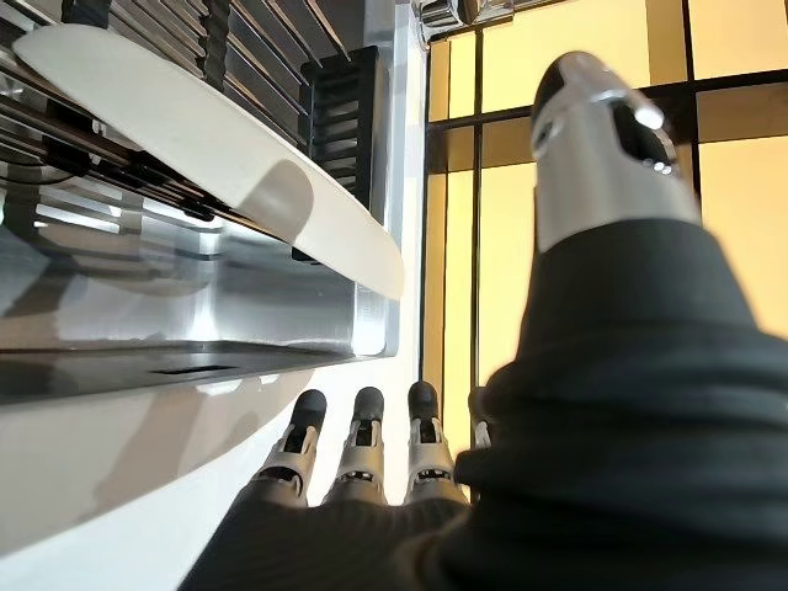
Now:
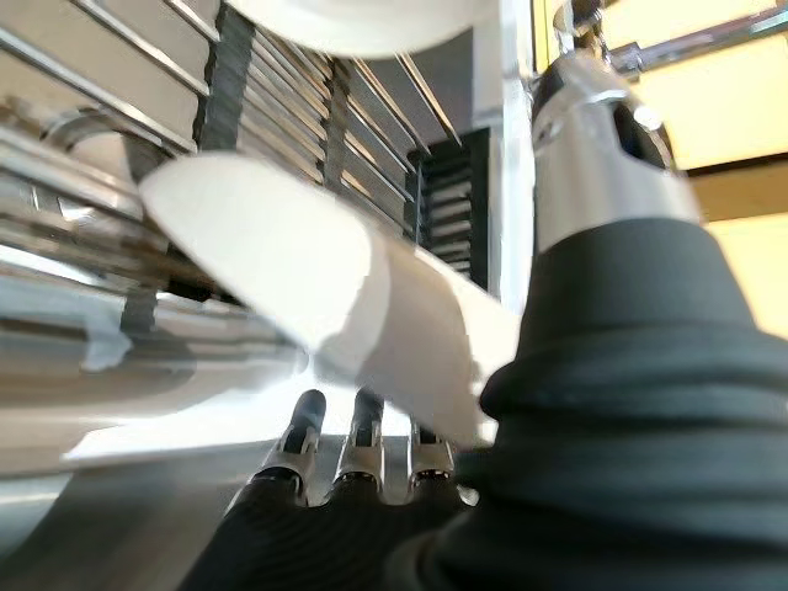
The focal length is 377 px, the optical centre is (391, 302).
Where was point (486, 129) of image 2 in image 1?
[373, 48]
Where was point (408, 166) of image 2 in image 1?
[301, 80]
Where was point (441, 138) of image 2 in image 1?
[331, 54]
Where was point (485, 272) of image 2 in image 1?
[370, 186]
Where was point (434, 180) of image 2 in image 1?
[327, 96]
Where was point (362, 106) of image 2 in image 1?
[248, 10]
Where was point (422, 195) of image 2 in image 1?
[316, 110]
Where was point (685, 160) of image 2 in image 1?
hidden
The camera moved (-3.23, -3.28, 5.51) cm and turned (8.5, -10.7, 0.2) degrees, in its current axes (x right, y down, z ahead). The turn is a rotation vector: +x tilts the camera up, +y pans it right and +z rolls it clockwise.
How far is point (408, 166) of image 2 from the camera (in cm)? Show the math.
In image 1: (301, 80)
Lens distortion: small
With the camera's turn undone = (301, 80) rotated by (-8.5, 10.7, -0.2) degrees = (376, 154)
Disparity in x = 376 - 408 = -32 px
Pixels from centre = 376 - 391 = -15 px
Depth = (focal length * move right - pixels from centre * move ahead) / disparity = (377 * (-3.23) - (-15) * 5.51) / (-32) = (-1217.71 - (-82.65)) / (-32) = -1135.06 / (-32) = 35.5 cm
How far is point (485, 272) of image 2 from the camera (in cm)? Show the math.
In image 1: (370, 186)
Lens distortion: small
With the camera's turn undone = (370, 186) rotated by (-8.5, 10.7, -0.2) degrees = (440, 244)
Disparity in x = 440 - 485 = -45 px
Pixels from centre = 440 - 391 = 49 px
Depth = (focal length * move right - pixels from centre * move ahead) / disparity = (377 * (-3.23) - 49 * 5.51) / (-45) = (-1217.71 - 269.99) / (-45) = -1487.7 / (-45) = 33.1 cm
